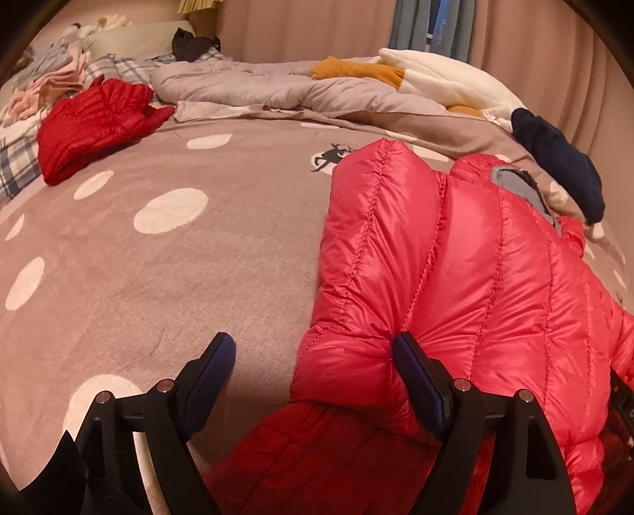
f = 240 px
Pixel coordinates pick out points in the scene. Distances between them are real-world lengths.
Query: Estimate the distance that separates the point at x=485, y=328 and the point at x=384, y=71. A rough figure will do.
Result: Around 26 in.
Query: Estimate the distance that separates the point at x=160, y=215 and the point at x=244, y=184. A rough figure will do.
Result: Around 3 in.
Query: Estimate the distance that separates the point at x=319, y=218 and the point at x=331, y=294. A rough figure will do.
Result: Around 4 in.
